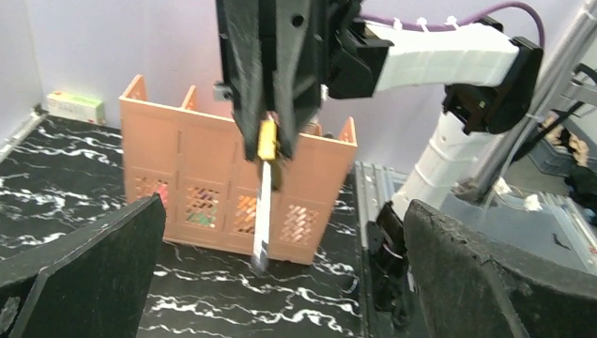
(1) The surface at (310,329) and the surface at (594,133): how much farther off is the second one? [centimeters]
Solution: about 213.2 centimeters
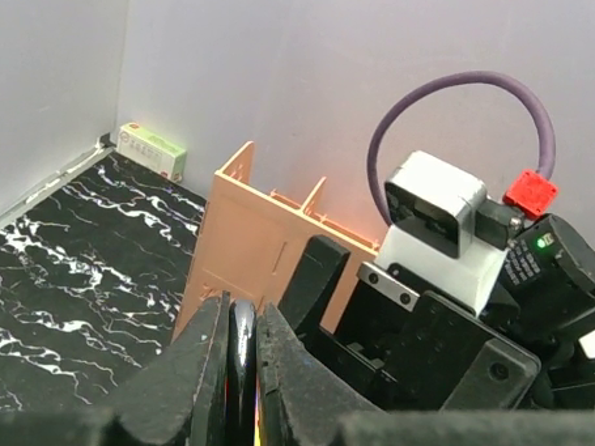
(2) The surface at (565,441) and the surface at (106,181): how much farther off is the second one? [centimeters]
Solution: about 82.6 centimeters
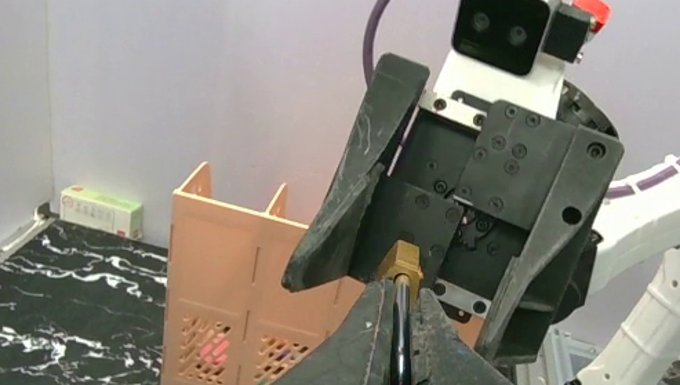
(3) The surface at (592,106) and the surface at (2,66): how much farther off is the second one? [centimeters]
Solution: about 47.7 centimeters
